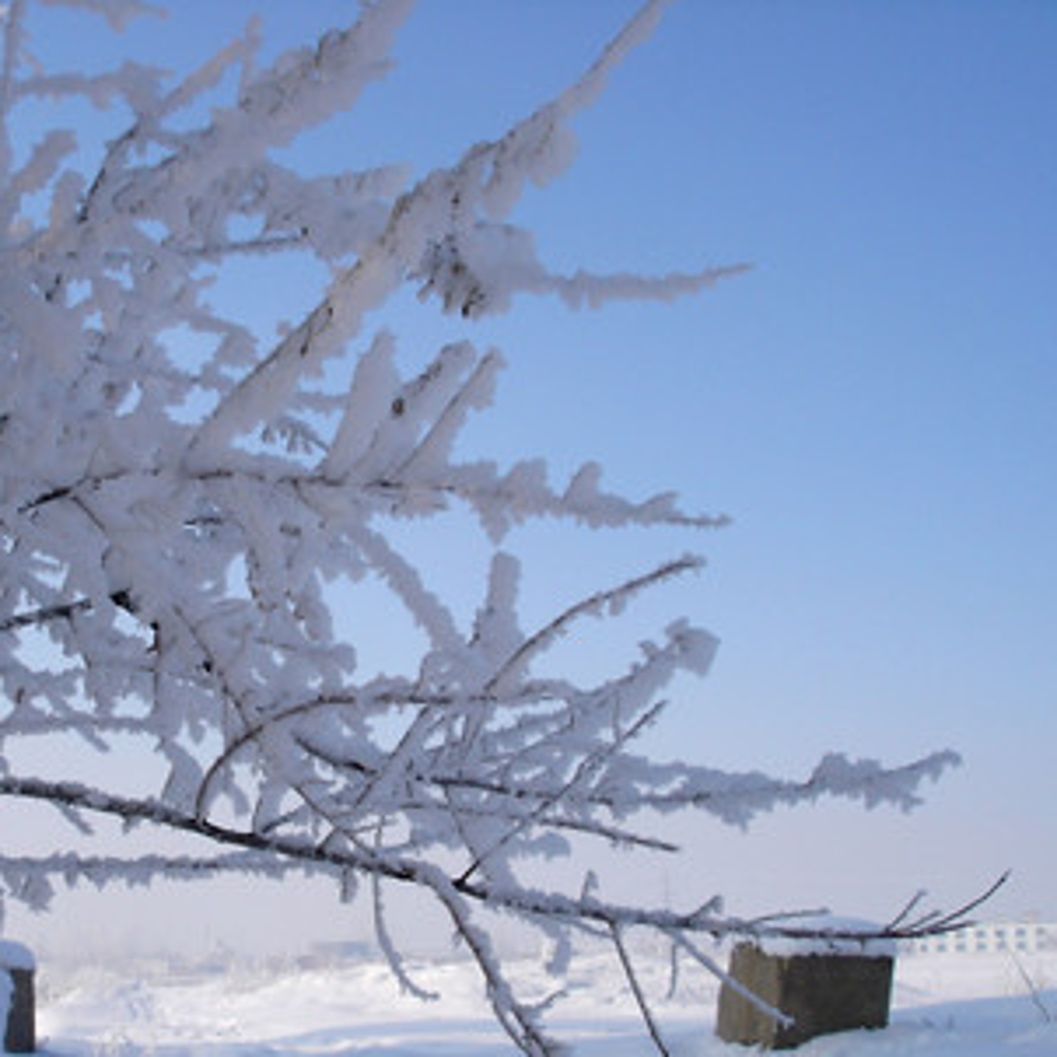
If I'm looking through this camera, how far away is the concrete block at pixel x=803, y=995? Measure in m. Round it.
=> ~4.3 m.
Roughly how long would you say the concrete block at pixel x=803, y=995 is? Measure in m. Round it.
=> ~0.6 m.
